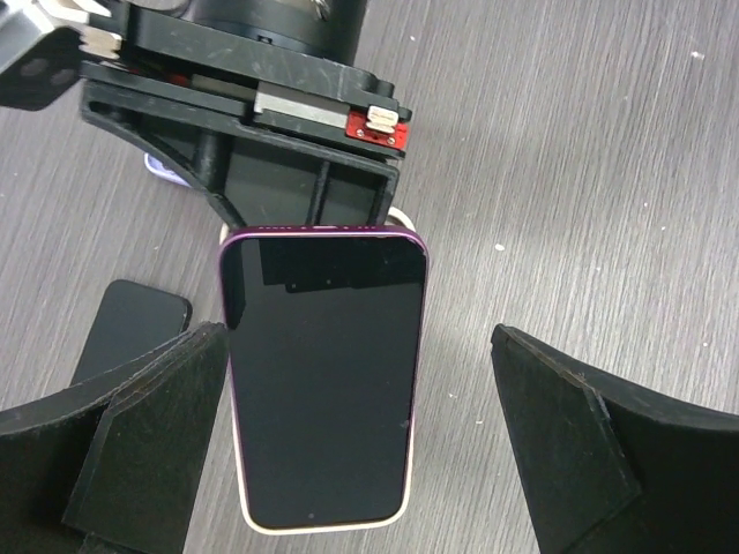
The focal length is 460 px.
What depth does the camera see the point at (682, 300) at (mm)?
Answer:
277 millimetres
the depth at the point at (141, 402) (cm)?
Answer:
9.1 centimetres
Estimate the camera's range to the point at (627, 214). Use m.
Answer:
0.291 metres
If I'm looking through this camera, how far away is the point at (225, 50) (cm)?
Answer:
12.7 centimetres
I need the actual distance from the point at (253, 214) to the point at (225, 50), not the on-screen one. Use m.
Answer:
0.053 metres
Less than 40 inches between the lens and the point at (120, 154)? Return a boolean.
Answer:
true
